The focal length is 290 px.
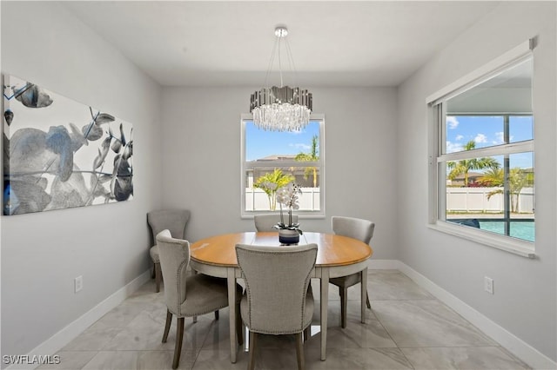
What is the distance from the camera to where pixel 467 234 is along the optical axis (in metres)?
2.70

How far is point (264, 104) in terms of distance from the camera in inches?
106

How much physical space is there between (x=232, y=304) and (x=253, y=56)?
2.51 m

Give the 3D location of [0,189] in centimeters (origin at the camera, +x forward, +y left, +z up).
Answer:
(176, 167, -3)

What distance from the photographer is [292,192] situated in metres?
2.53

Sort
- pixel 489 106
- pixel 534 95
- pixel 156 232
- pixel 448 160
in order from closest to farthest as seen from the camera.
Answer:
pixel 534 95, pixel 489 106, pixel 448 160, pixel 156 232

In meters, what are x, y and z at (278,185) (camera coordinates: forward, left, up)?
(4.21, -0.01, -0.01)

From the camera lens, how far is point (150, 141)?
12.5 feet

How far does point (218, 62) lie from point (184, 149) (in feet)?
4.56

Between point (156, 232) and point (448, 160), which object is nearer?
point (448, 160)

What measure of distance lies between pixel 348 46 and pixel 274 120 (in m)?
1.12

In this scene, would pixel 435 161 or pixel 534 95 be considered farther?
pixel 435 161

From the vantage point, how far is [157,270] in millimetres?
3332

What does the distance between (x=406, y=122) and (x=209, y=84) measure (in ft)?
9.01

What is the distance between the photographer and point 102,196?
271cm

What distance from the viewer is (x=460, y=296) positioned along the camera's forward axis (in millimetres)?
2748

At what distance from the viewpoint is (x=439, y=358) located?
206 cm

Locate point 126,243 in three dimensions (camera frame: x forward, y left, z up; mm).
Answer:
(3184, 1650, -638)

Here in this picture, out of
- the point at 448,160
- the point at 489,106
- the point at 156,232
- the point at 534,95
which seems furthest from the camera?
the point at 156,232

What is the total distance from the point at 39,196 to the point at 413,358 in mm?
2829

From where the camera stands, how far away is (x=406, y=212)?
3.97 metres

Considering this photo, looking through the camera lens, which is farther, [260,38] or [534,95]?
[260,38]

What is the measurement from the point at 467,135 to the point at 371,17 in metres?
1.45
